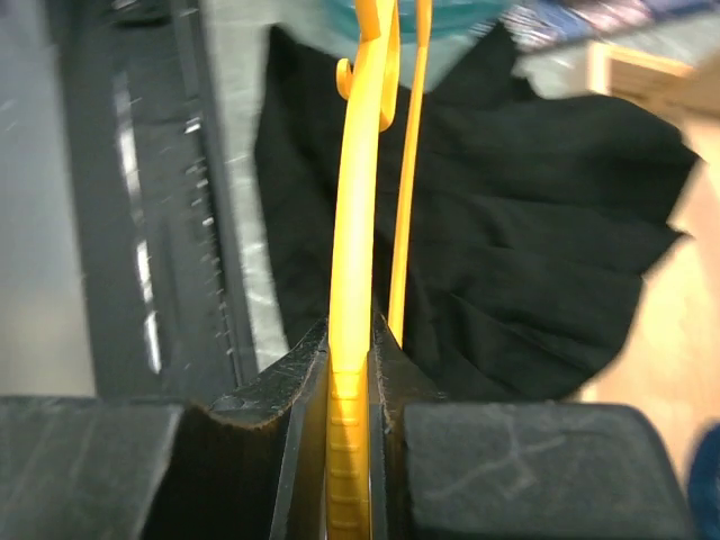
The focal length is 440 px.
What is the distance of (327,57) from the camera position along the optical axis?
36.5cm

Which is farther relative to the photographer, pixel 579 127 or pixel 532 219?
pixel 579 127

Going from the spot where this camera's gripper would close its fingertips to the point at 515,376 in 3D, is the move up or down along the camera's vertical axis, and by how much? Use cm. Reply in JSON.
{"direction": "down", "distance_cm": 7.4}

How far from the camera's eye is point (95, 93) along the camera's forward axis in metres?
0.417

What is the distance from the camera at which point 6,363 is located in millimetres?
366

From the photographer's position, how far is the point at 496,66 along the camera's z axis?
1.492 ft

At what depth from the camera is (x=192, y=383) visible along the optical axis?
382 millimetres

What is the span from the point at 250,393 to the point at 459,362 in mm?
301

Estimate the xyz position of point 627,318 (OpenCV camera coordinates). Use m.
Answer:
(0.224, 0.044, 0.380)

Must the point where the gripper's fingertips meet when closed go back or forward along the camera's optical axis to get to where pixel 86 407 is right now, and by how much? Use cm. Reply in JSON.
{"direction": "back", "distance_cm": 11.0}

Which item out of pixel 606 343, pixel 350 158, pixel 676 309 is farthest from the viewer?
pixel 676 309

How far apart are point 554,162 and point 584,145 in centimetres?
4.1

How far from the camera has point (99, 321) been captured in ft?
1.249

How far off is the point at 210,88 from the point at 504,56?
302 mm

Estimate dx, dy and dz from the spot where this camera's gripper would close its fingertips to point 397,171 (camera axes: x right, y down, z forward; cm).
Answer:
(3.0, -10.2, 23.3)

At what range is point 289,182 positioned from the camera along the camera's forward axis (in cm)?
36.7

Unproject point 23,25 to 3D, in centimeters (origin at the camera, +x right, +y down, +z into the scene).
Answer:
(-33.1, -23.2, 42.0)

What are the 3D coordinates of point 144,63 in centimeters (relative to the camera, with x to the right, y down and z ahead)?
(-22.1, -20.1, 43.0)

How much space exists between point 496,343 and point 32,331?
1.303ft

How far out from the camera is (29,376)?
14.45 inches

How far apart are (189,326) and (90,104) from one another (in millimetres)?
233

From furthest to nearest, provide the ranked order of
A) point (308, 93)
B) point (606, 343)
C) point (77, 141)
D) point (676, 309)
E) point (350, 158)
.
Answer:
point (676, 309) → point (77, 141) → point (606, 343) → point (308, 93) → point (350, 158)

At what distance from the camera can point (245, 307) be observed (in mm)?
404

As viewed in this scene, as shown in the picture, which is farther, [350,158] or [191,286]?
[191,286]

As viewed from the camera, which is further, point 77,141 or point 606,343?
point 77,141

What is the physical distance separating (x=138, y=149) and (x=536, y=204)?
0.371 m

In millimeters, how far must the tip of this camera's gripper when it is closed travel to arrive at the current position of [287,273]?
252
